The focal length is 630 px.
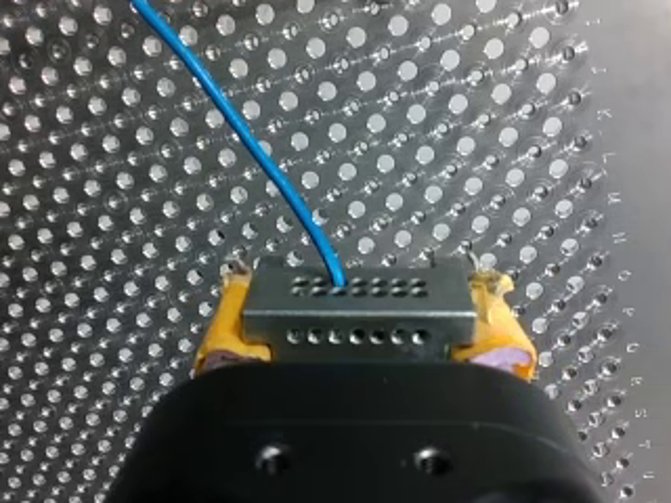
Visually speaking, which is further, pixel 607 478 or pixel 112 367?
pixel 112 367

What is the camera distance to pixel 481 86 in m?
0.29

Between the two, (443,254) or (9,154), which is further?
(9,154)

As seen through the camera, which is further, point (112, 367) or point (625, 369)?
point (112, 367)

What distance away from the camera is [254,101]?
0.32 m

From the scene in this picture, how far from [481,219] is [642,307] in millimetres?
93

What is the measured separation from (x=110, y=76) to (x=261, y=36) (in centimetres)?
8.3

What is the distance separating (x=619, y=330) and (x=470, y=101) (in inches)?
5.53

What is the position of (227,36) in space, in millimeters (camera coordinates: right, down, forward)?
(-52, -104, 309)

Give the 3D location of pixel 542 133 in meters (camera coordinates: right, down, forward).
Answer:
(0.097, -0.056, 0.294)

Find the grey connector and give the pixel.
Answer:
(357, 313)

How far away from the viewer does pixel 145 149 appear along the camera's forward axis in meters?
0.34

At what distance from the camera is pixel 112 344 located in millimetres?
384

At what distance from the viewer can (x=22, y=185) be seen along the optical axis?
358 mm

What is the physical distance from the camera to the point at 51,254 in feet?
1.22

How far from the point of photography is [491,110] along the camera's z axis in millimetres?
295

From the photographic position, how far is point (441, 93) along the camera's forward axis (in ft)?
0.98

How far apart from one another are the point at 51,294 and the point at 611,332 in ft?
1.04

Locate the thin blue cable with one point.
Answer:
(244, 133)
